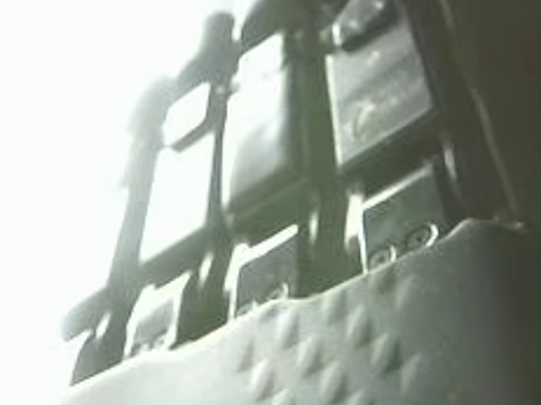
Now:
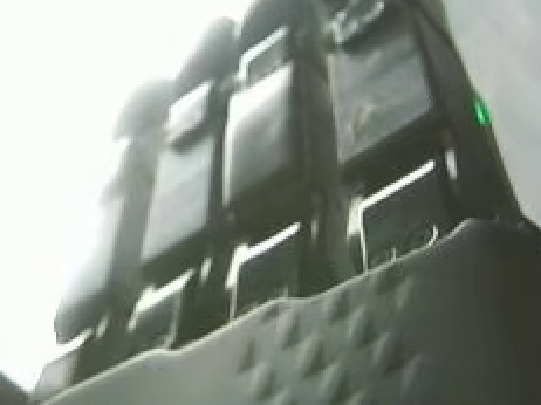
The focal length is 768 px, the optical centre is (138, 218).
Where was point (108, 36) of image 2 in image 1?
out of view
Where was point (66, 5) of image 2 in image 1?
out of view
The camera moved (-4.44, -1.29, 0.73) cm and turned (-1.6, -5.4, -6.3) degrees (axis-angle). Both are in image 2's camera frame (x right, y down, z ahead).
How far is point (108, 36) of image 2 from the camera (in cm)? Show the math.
Match in image 1: out of view, so can't triangulate
Depth by eye: about 46.0 cm
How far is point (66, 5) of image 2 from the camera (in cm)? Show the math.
Match in image 1: out of view, so can't triangulate
Depth by eye: about 45.8 cm
